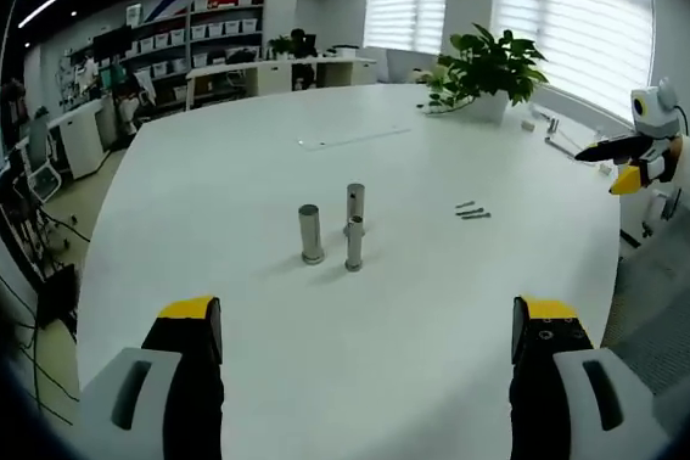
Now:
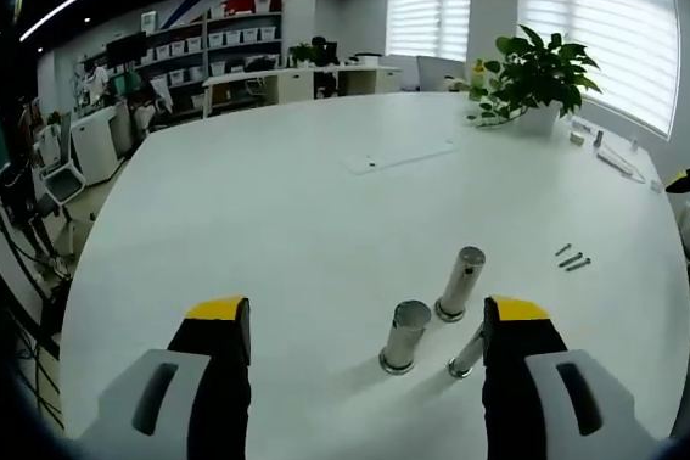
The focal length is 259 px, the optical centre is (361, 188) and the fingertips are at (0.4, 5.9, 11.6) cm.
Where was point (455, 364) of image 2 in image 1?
[347, 260]
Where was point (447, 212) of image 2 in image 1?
[372, 175]
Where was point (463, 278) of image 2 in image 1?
[350, 202]
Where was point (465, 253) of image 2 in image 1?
[351, 186]
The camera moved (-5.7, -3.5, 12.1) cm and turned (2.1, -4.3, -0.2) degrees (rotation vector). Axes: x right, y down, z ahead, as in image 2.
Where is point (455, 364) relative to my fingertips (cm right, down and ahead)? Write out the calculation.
Match in image 1: (347, 260)
Lens distortion: too large to triangulate
Depth by eye ≈ 13.6 cm
Right of the camera ≈ 6.3 cm
Down from the camera ≈ 11.8 cm
From the fingertips = (right, down, depth) - fingertips = (6.3, 11.8, 13.6) - (0.4, 5.9, 11.6) = (5.9, 5.9, 2.0) cm
Between the fingers? no
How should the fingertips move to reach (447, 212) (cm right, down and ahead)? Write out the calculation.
Match in image 1: (372, 175)
Lens distortion: too large to triangulate
Depth by eye ≈ 31.1 cm
Right of the camera ≈ 10.7 cm
Down from the camera ≈ 2.9 cm
From the fingertips = (right, down, depth) - fingertips = (10.7, 2.9, 31.1) - (0.4, 5.9, 11.6) = (10.3, -3.0, 19.5) cm
Between the fingers? no
